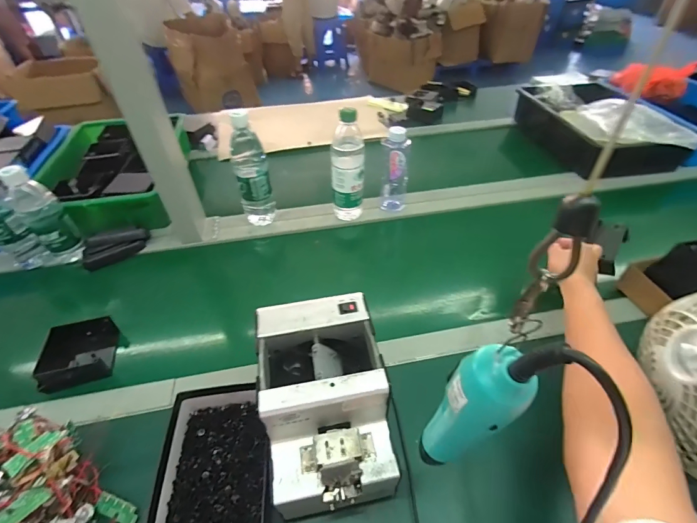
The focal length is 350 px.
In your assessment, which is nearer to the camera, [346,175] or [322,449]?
[322,449]

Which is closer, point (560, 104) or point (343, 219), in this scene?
point (343, 219)

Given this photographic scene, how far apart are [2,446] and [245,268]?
0.562 metres

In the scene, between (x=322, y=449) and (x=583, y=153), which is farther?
(x=583, y=153)

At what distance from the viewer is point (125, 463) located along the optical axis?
42.7 centimetres

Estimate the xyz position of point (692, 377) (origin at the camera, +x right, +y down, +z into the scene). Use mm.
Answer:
(325, 110, 335)

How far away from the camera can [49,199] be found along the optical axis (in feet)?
2.061

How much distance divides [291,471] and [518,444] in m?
0.255

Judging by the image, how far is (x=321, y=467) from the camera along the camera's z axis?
326 mm

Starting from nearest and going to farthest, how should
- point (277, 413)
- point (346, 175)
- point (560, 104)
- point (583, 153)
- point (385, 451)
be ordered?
point (277, 413)
point (385, 451)
point (346, 175)
point (583, 153)
point (560, 104)

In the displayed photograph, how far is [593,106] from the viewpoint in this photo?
0.948 m

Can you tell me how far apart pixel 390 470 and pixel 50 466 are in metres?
0.364

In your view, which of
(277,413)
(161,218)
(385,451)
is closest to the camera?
(277,413)

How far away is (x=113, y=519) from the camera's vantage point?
378 millimetres

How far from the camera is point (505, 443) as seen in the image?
1.341 feet

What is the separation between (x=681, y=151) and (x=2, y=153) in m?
1.526

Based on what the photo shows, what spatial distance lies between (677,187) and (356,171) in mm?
914

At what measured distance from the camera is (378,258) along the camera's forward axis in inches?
36.46

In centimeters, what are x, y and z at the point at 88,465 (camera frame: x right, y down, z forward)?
(-29.2, 22.8, 39.7)

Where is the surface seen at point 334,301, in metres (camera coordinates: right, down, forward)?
(-0.016, 0.046, 0.404)

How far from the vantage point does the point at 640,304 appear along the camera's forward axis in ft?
1.831

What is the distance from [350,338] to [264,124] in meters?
1.125

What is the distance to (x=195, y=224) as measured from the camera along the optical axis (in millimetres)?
705
